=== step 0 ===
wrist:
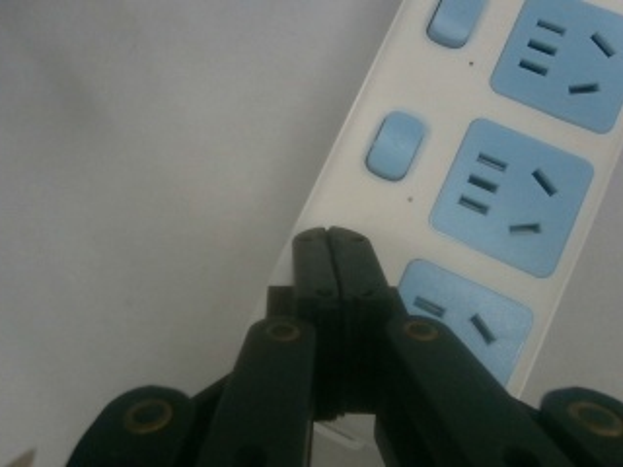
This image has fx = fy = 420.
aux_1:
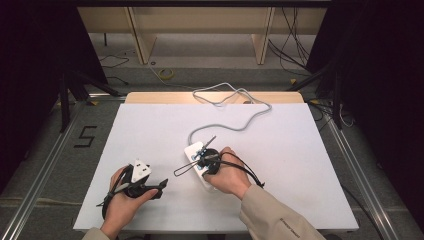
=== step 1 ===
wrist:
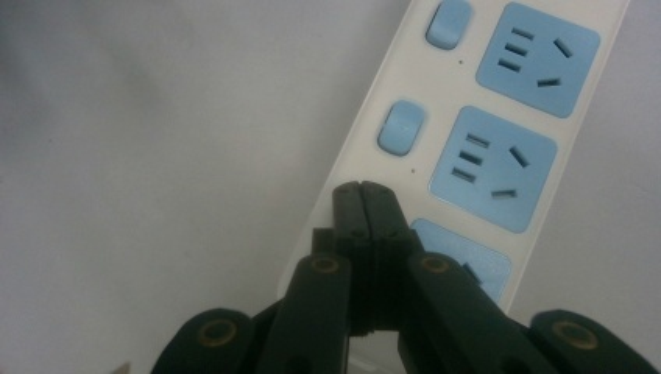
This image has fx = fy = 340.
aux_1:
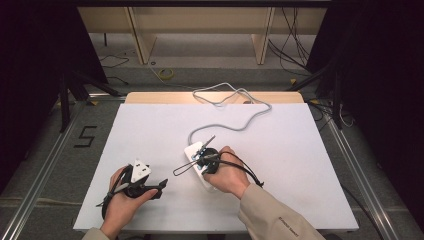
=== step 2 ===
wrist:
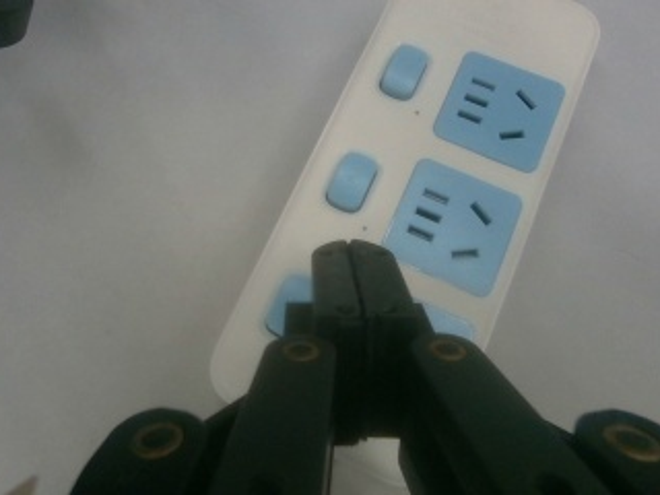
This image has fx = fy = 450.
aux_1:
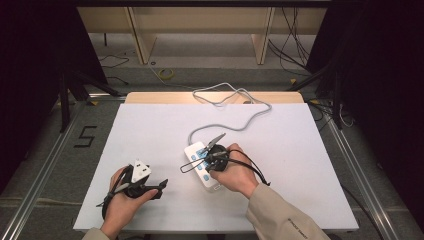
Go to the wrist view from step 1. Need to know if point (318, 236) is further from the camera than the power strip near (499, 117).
no
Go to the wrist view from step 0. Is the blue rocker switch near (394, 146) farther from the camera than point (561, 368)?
no
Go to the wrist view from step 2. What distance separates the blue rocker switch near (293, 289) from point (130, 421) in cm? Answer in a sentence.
distance from the blue rocker switch near (293, 289) to point (130, 421) is roughly 7.6 cm
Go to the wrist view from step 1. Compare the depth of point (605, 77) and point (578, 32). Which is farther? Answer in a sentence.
Checking point (605, 77) against point (578, 32), the farther from the camera turns out to be point (605, 77).
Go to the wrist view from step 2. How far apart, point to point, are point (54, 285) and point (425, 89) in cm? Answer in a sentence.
The Euclidean distance from point (54, 285) to point (425, 89) measures 14.7 cm.
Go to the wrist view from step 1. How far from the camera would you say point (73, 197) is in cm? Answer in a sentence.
The distance from the camera to point (73, 197) is 14.5 cm.
